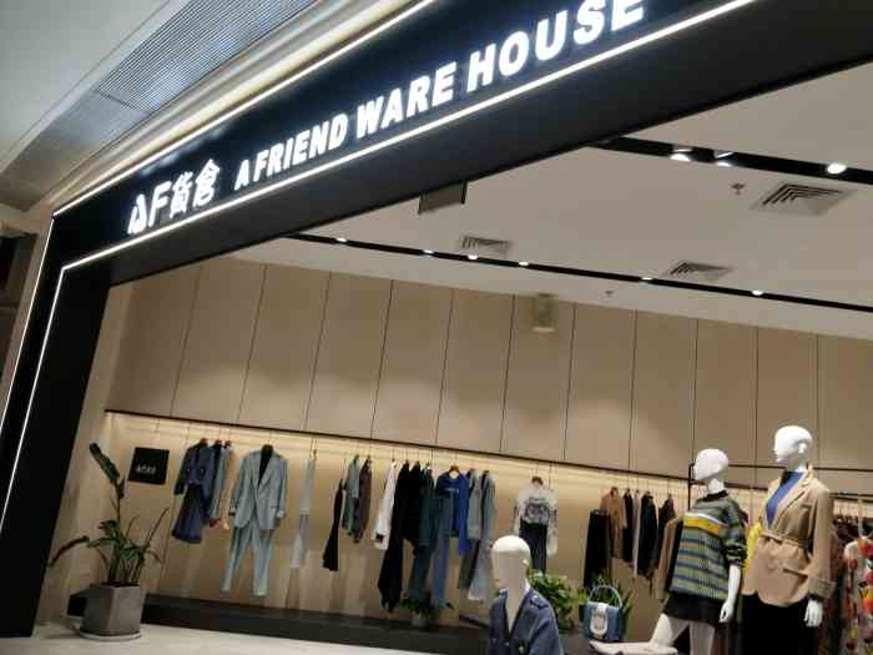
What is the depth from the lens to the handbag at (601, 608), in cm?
405.5
